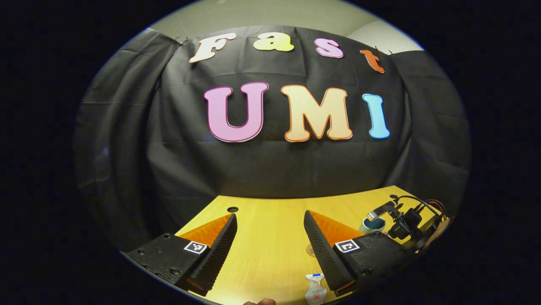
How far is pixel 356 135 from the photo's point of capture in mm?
579

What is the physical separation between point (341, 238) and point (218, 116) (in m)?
0.65

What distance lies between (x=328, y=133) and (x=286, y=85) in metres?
0.33

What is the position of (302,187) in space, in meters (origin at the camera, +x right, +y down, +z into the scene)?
(0.165, 0.184, 0.652)

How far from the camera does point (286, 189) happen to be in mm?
656

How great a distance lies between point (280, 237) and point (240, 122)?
555mm

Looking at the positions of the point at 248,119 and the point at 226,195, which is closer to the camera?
the point at 248,119

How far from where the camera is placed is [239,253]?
0.988 feet

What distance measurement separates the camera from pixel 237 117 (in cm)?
58.2

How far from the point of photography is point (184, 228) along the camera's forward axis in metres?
0.37

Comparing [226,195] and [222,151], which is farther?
[226,195]

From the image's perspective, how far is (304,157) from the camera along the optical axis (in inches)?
24.30

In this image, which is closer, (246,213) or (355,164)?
(246,213)

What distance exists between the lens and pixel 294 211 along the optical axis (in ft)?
1.81

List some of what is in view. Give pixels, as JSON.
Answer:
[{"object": "toothpaste", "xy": [315, 290]}]

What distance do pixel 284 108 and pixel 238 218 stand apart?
22.77 inches

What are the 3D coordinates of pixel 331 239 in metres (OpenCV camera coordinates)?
(0.047, 0.074, 0.077)

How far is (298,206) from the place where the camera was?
1.945ft
